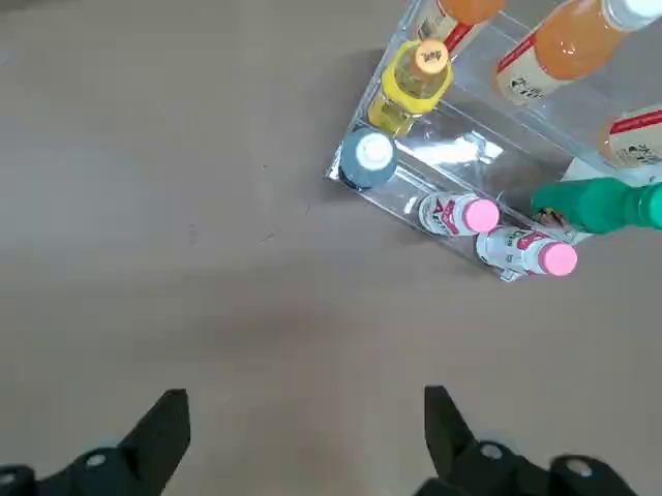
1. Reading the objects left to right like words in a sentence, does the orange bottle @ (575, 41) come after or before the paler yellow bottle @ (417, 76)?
after
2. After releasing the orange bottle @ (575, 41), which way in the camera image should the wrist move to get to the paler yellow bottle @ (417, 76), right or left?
left
